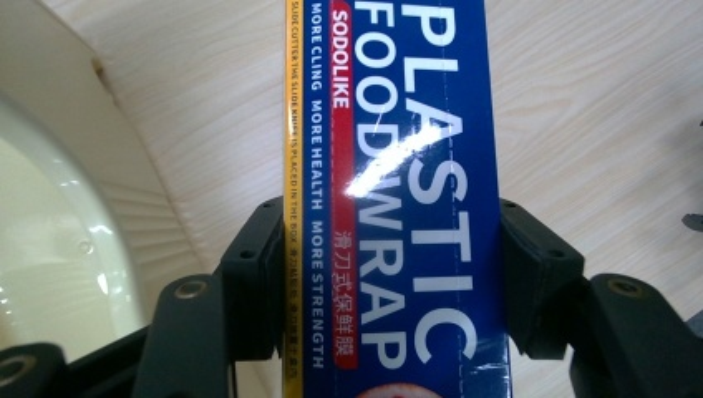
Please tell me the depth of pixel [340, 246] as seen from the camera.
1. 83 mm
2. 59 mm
1. 83 mm
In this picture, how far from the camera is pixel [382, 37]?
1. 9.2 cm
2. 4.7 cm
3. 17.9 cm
1. 9.2 cm
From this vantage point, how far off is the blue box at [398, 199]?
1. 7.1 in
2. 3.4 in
2. 3.4 in
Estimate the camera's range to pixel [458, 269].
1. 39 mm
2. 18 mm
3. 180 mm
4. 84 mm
4. 84 mm
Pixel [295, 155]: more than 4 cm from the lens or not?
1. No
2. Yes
2. Yes
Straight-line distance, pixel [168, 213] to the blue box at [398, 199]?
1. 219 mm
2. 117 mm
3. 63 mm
1. 219 mm
